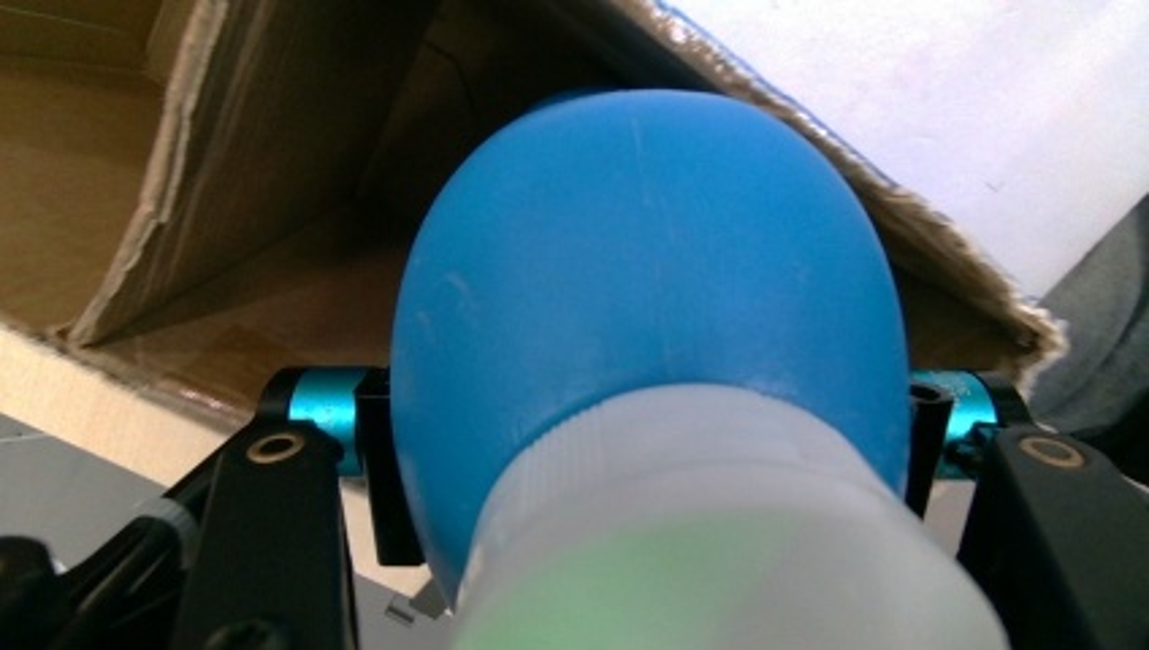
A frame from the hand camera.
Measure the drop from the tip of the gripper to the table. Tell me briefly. The fingertips are 161 mm off the table.
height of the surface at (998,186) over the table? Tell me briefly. The surface at (998,186) is 0 mm above the table.
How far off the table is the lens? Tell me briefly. The camera is 264 mm above the table.
